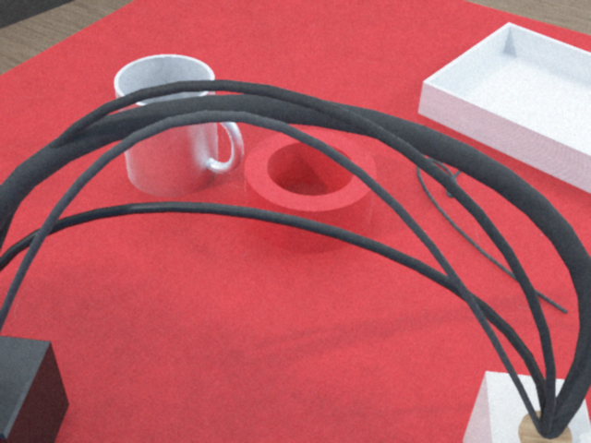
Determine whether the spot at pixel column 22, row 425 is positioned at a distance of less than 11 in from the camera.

nope

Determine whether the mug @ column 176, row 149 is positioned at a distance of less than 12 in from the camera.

nope

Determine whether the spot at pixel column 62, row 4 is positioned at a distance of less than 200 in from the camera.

yep

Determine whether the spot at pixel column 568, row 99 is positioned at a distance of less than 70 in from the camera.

yep

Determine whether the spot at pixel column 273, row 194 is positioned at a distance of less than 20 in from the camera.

nope

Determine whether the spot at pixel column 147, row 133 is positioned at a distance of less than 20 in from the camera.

yep

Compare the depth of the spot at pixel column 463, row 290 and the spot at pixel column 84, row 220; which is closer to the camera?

the spot at pixel column 463, row 290

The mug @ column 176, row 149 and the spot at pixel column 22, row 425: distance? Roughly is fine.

11 in

